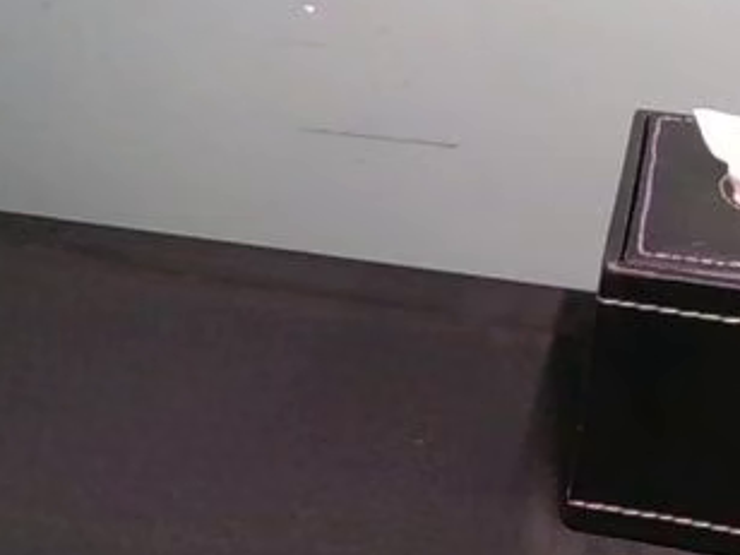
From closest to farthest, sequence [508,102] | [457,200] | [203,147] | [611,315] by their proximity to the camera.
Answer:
[611,315]
[508,102]
[457,200]
[203,147]

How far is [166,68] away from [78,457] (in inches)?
17.79

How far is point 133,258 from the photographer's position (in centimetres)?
44.5

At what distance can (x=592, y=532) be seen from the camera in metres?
0.291

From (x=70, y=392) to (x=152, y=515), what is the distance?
0.249 feet

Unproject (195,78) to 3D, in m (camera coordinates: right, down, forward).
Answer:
(-0.127, -0.147, 0.718)

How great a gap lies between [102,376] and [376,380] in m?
0.104

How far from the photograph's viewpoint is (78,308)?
409 millimetres

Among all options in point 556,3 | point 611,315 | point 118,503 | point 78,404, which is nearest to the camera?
point 611,315

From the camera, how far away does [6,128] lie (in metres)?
0.794

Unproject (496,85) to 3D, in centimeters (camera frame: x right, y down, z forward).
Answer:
(8.7, -13.2, 64.9)

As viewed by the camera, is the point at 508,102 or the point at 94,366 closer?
the point at 94,366

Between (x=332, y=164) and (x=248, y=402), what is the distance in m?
0.389

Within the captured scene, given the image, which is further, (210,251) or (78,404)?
(210,251)

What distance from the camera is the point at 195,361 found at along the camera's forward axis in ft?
1.231

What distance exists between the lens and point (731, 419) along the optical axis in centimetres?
25.6

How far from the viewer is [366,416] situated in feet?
1.128

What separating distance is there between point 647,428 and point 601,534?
0.045 m

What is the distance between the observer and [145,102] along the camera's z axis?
0.741 meters

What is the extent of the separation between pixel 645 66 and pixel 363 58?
0.193 metres

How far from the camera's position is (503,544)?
0.289 metres

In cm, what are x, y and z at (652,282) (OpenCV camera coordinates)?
(7.4, 0.1, 24.2)
